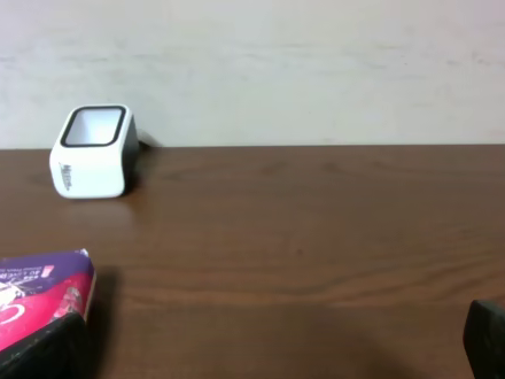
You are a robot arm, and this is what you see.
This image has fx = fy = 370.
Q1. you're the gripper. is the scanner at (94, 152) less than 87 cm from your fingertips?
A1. Yes

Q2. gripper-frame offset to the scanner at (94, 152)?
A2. Left by 20.8 cm, then down by 5.4 cm, then forward by 35.2 cm

